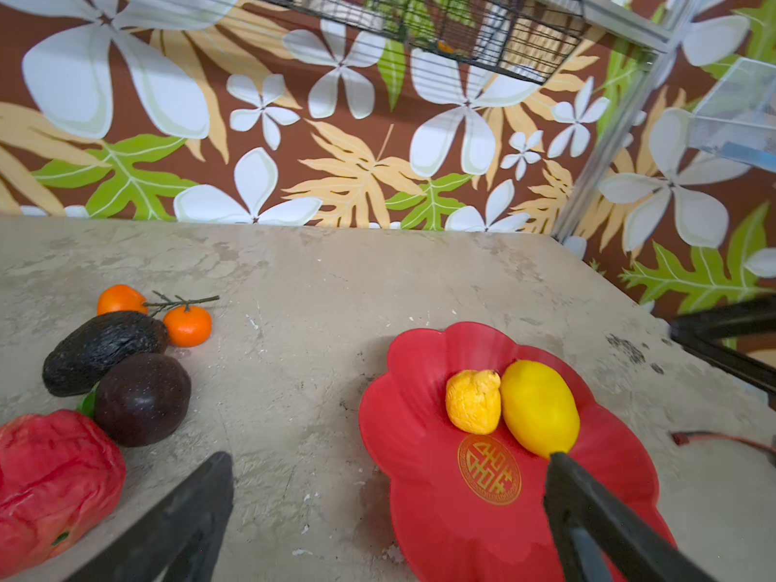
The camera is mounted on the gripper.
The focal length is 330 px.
The gold emblem is fixed in place; which horizontal direction should the dark round fruit located at column 144, row 391 be shifted to reach it?
right
Seen from the wrist camera, is moving the dark round fruit located at column 144, row 391 toward the lemon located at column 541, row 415 a move to the right or to the left?
right
In which horizontal direction in the image must the wrinkled yellow fruit located at column 474, row 398 be moved to line up with the gripper?
left
fingertips short of the lemon after moving the gripper 81 mm forward?
yes
